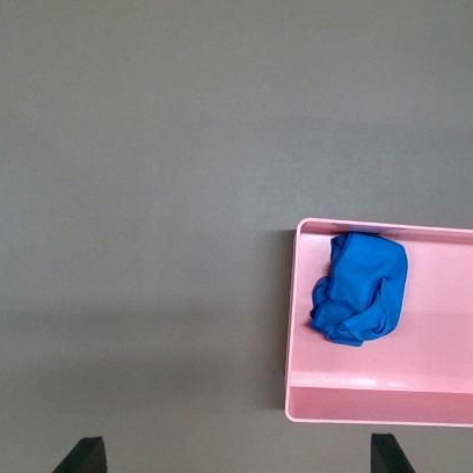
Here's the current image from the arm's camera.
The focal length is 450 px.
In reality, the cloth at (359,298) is 4.5 inches wide.
